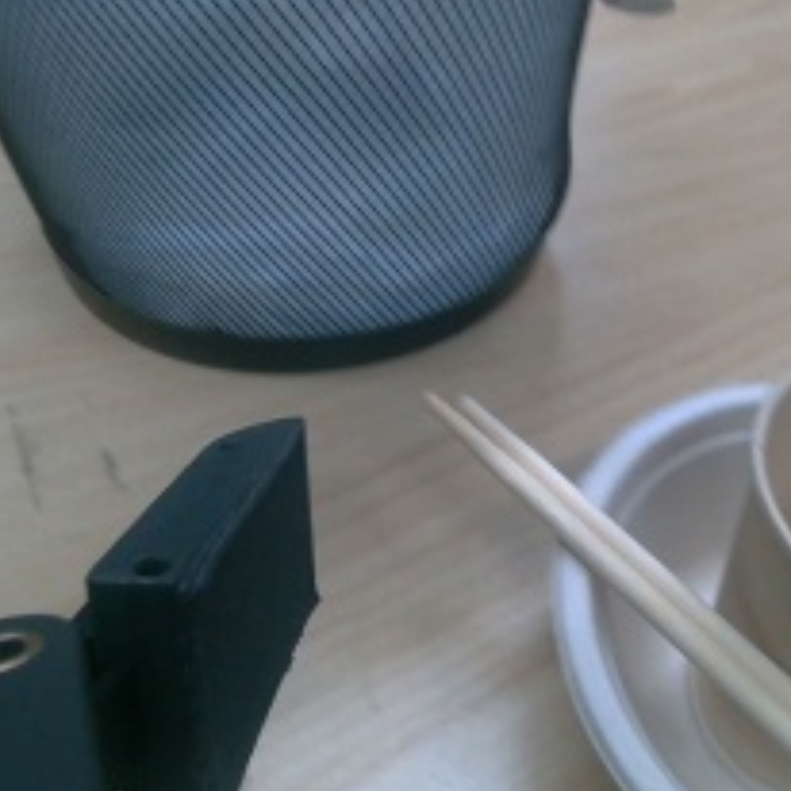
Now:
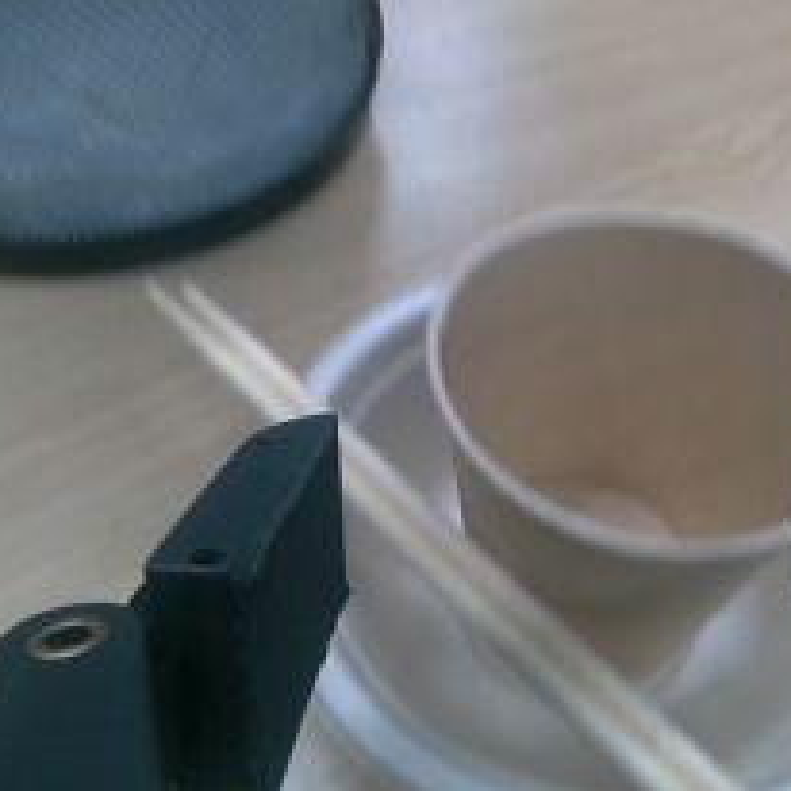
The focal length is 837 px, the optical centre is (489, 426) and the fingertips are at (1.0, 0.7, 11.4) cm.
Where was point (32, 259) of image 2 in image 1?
[260, 354]
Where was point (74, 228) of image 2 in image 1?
[303, 328]
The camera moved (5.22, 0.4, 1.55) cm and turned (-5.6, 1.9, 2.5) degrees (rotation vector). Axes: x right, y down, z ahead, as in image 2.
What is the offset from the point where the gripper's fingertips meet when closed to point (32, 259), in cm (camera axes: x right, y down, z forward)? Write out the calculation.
Same point in image 1: (260, 354)
Lens distortion: small
With the camera's turn undone = (260, 354) rotated by (5.6, -1.9, -2.5) degrees = (222, 280)
Shift in x = 222 - 32 = 190 px
Pixels from centre = 222 - 489 = -267 px
Depth = (focal length * move right - pixels from centre * move ahead) / shift = (837 * 5.22 - (-267) * 1.55) / 190 = (4369.14 - (-413.85)) / 190 = 4782.99 / 190 = 25.2 cm
Right of the camera ~ -13.9 cm
Down from the camera ~ -5.1 cm
From the fingertips = (right, down, depth) - fingertips = (-13.9, -5.1, 25.2) - (1.0, 0.7, 11.4) = (-14.9, -5.8, 13.8) cm
Between the fingers? no
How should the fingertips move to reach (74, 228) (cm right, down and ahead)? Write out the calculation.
Same point in image 1: (303, 328)
Lens distortion: small
With the camera's turn undone = (303, 328) rotated by (5.6, -1.9, -2.5) degrees = (264, 252)
Shift in x = 264 - 74 = 190 px
Pixels from centre = 264 - 489 = -225 px
Depth = (focal length * move right - pixels from centre * move ahead) / shift = (837 * 5.22 - (-225) * 1.55) / 190 = (4369.14 - (-348.75)) / 190 = 4717.89 / 190 = 24.8 cm
Right of the camera = (x - centre x) * depth / focal length = (74 - 489) * 24.8 / 837 = -12.3 cm
Down from the camera = (y - centre y) * depth / focal length = (228 - 426) * 24.8 / 837 = -5.9 cm
From the fingertips = (right, down, depth) - fingertips = (-12.3, -5.9, 24.8) - (1.0, 0.7, 11.4) = (-13.3, -6.6, 13.4) cm
Between the fingers? no
